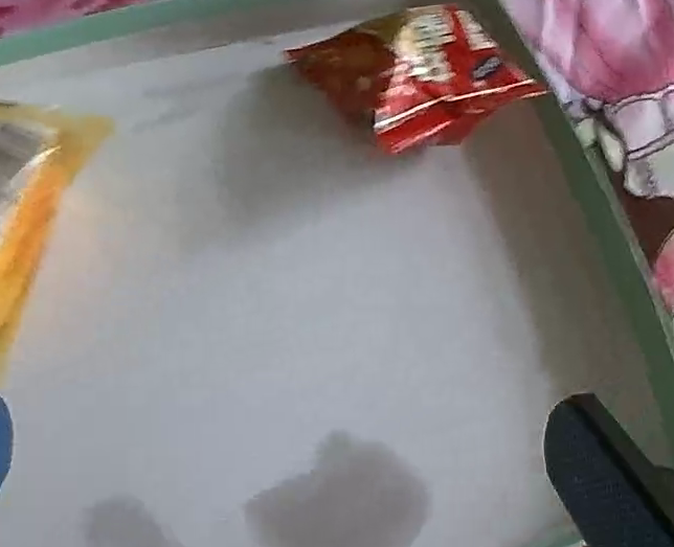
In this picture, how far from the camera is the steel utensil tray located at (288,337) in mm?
not in view

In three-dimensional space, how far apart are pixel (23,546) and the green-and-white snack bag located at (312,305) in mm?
not in this picture

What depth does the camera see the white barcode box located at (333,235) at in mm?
not visible

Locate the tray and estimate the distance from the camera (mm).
(402,305), 223 millimetres

